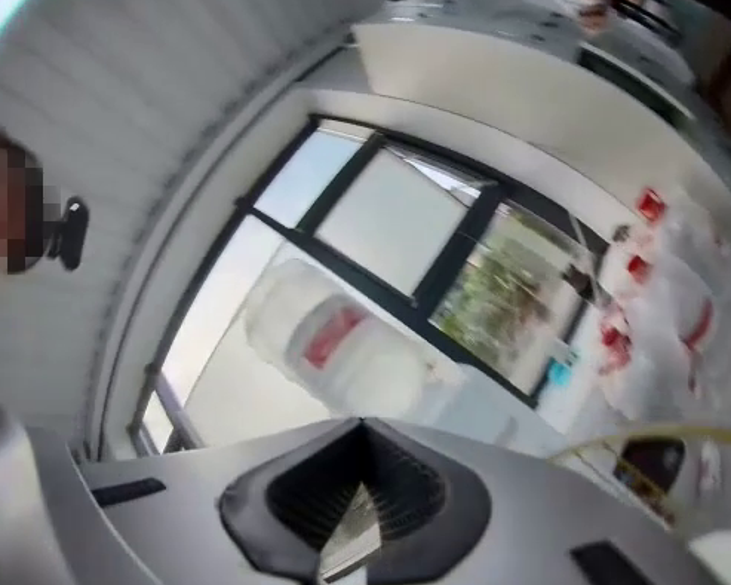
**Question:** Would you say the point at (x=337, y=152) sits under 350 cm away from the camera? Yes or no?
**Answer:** yes

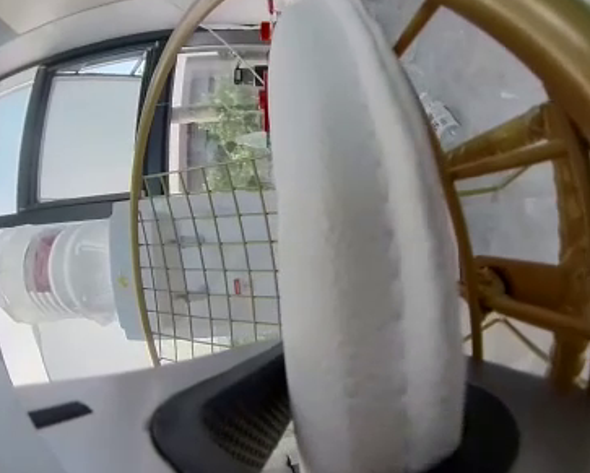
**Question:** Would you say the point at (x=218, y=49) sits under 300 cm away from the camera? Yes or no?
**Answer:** yes

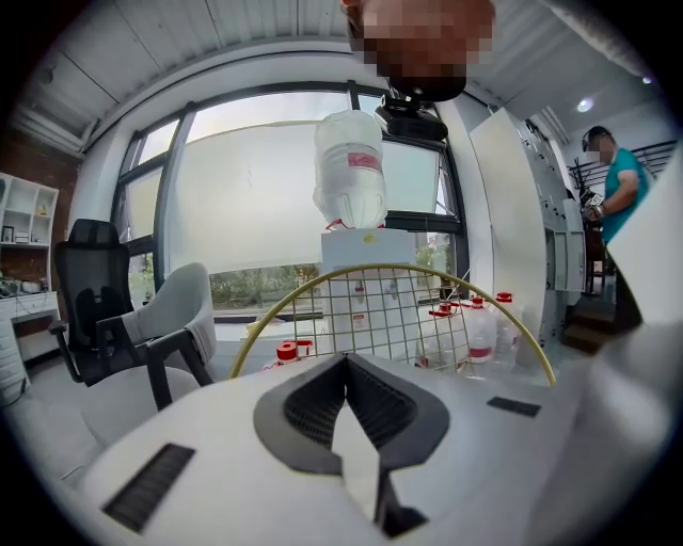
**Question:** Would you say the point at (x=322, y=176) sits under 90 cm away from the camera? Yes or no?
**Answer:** yes

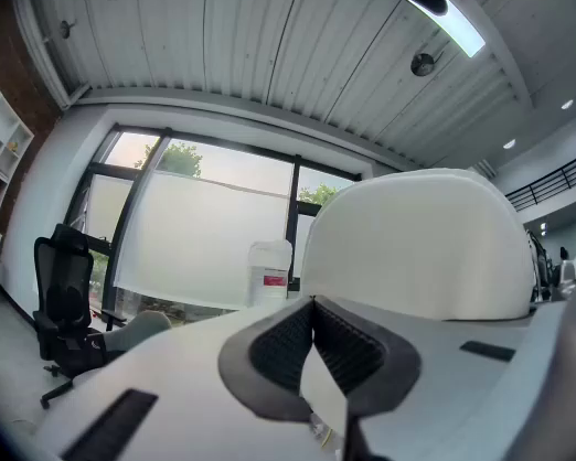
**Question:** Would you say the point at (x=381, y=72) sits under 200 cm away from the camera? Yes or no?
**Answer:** yes

